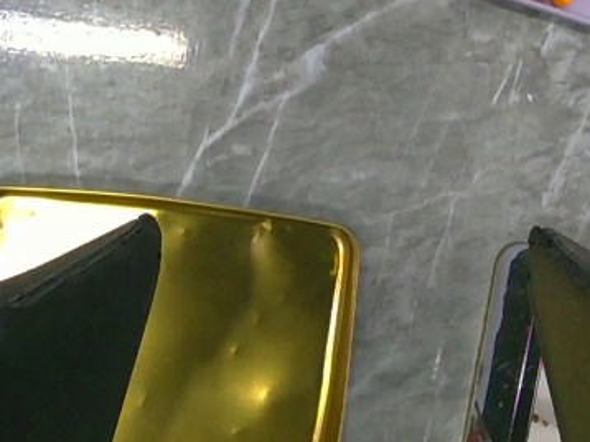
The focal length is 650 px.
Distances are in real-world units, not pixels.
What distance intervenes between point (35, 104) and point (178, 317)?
0.116 m

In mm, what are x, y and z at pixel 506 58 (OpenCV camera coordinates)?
(113, -87, 329)

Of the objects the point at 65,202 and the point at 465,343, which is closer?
the point at 65,202

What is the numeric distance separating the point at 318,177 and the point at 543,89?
0.436 feet

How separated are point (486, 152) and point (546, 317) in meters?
0.216

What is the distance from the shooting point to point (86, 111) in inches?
11.72

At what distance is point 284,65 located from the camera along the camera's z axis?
310mm

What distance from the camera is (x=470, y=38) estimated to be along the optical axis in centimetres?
32.4

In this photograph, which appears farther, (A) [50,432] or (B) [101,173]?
(B) [101,173]

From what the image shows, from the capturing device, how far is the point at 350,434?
342mm

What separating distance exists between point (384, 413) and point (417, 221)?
101 millimetres

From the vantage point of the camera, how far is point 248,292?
31.9 cm

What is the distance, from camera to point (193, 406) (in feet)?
1.061

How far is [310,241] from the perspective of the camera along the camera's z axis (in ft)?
1.046

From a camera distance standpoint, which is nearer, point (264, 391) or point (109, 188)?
point (109, 188)

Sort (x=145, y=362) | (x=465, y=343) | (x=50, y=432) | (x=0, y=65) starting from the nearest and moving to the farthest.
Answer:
(x=50, y=432) → (x=0, y=65) → (x=145, y=362) → (x=465, y=343)

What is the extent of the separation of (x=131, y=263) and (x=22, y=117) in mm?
185

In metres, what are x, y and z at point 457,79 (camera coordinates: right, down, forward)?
(0.085, -0.074, 0.326)

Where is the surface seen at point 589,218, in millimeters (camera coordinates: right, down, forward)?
(166, -1, 350)

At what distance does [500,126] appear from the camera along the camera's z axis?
33.3 centimetres

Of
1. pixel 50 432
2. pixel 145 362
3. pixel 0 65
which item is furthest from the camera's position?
pixel 145 362

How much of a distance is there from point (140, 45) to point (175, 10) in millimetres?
23

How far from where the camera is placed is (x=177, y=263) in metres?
0.311
